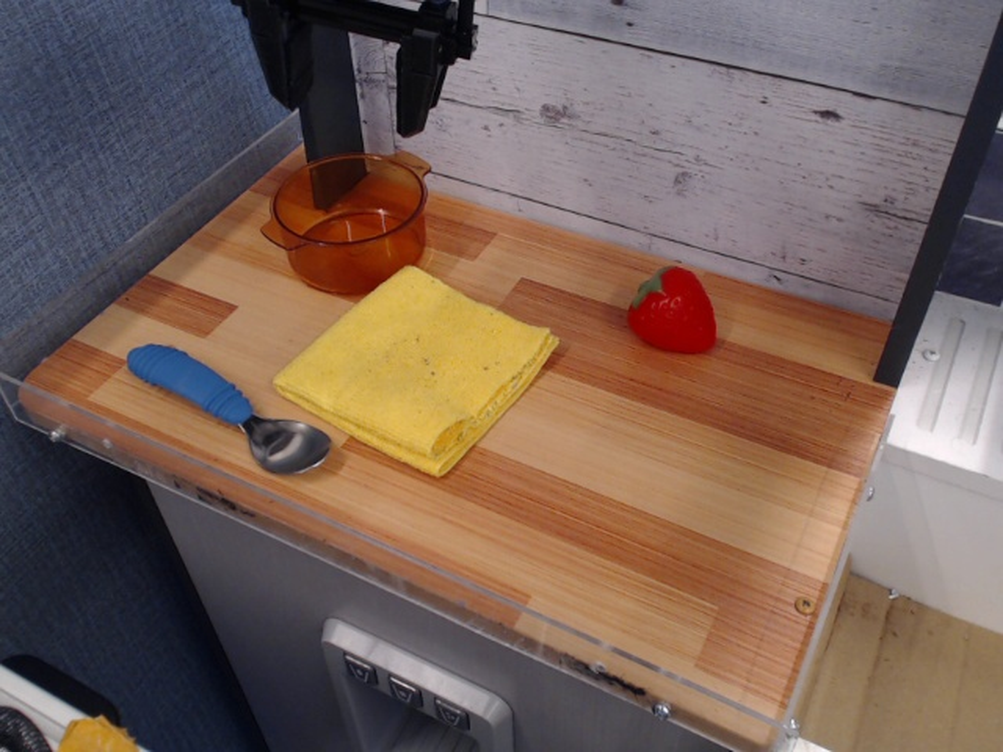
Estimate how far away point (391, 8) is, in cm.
37.6
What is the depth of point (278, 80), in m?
0.397
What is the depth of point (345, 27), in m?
0.379
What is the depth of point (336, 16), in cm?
37.6
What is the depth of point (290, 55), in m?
0.396
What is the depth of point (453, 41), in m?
0.372
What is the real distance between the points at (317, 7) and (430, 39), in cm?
5.0
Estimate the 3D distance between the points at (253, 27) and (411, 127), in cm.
7.3
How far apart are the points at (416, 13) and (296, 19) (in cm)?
4.9
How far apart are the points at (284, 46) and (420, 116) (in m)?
0.061
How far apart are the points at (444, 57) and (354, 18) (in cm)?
3.8
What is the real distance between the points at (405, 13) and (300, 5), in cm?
4.2
